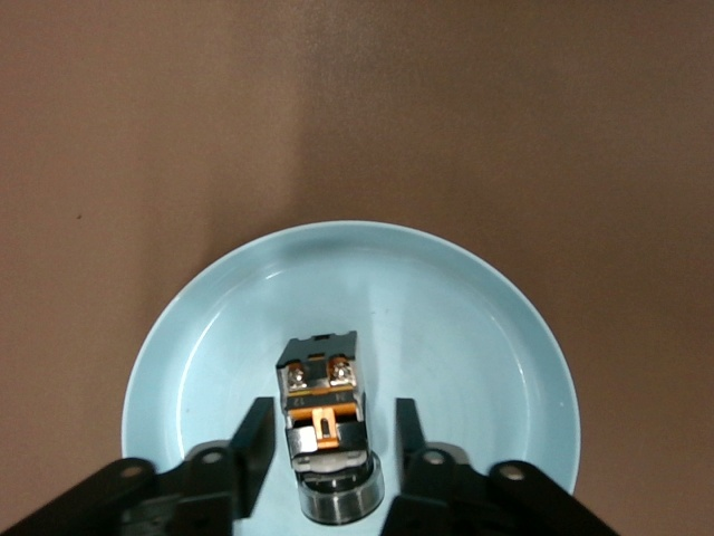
Question: What is the distance between the camera and the blue plate @ (469, 324)? Tell me briefly.
Answer: Approximately 179 mm.

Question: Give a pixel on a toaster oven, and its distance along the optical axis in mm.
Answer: I can't tell, because I don't see any toaster oven.

Question: What distance is the orange switch @ (325, 412) from the camera at? Tell me briefly.
Answer: Close to 152 mm.

Question: What distance separates the spot at pixel (694, 143) from the camera? Answer in a sentence.
Answer: The depth is 180 mm.

